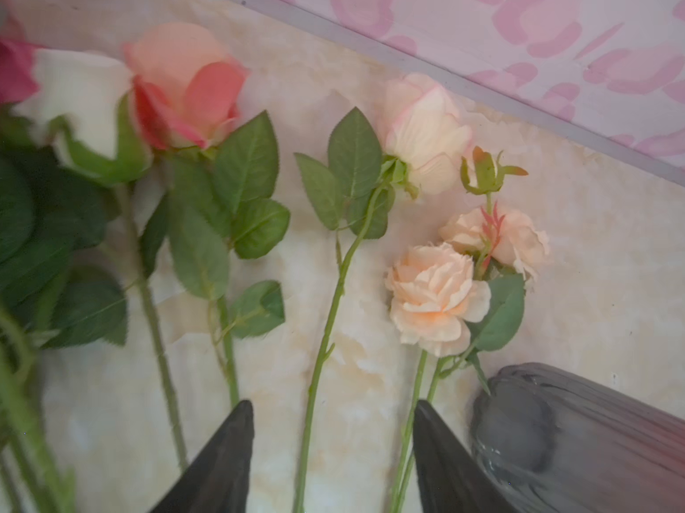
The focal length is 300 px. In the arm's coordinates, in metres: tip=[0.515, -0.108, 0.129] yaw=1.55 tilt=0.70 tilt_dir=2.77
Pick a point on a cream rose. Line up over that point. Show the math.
Cream rose: pixel (423, 134)
Going straight down, the gripper lands at: (282, 359)
Gap right in the image ≈ 0.087 m
Gap up in the image ≈ 0.140 m
Image right, in the arm's axes = (cos(yaw), sin(yaw)) = (cos(1.55), sin(1.55)) = (0.021, 1.000)
Image up, in the arm's axes = (-sin(yaw), cos(yaw)) = (-1.000, 0.021)
Move = gap right * image right + gap up * image up = 0.087 * (0.021, 1.000) + 0.140 * (-1.000, 0.021) = (-0.138, 0.090) m
New position = tip + move = (0.515, -0.108) + (-0.138, 0.090) = (0.377, -0.018) m
Length of the move = sqrt((-0.138)^2 + 0.090^2) = 0.165 m
Lined up to begin with (within 0.02 m)? 0.165 >= 0.02, so no
